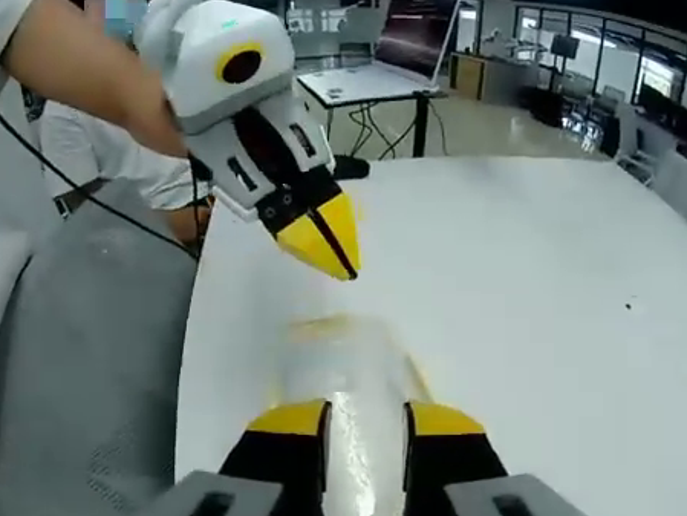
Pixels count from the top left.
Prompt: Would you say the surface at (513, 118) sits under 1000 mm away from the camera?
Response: No.

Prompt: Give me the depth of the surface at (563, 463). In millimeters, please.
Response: Roughly 202 mm.

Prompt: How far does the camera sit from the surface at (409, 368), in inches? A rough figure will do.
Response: Roughly 12 in.

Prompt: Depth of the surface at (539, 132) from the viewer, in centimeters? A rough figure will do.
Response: Roughly 311 cm.

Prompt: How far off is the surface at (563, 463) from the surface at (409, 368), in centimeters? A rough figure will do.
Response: Roughly 19 cm.

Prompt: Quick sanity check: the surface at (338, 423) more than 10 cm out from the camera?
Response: Yes.

